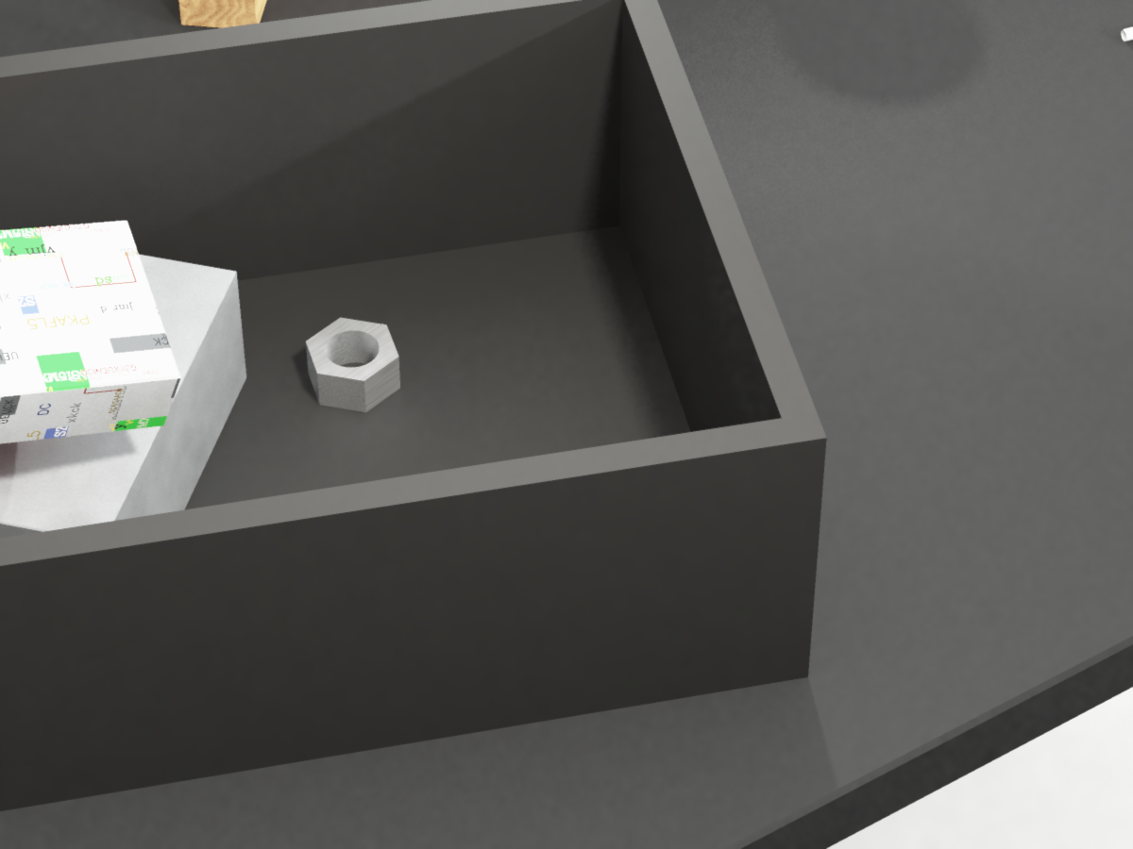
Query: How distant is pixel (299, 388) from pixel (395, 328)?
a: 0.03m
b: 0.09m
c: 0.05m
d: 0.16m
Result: c
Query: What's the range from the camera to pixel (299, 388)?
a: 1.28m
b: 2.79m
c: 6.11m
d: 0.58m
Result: a
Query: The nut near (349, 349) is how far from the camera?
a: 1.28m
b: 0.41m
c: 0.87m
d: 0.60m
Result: a
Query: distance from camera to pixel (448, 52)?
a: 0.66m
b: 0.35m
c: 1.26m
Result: c
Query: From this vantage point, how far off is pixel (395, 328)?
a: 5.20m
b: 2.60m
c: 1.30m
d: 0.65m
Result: c
